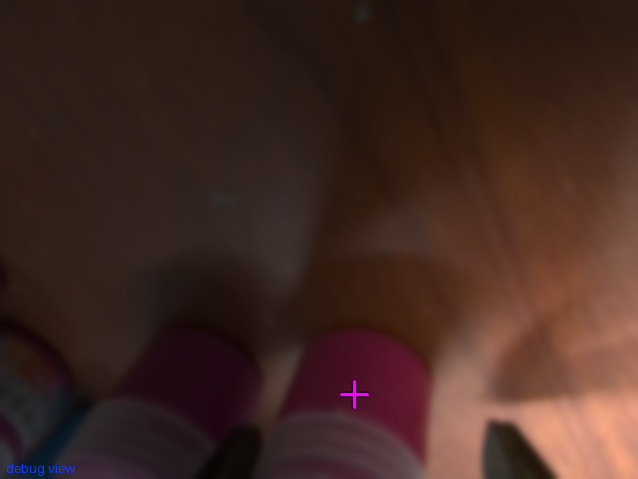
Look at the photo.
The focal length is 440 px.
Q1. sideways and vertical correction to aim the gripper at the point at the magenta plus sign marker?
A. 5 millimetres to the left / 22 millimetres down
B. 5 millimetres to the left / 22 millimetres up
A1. B

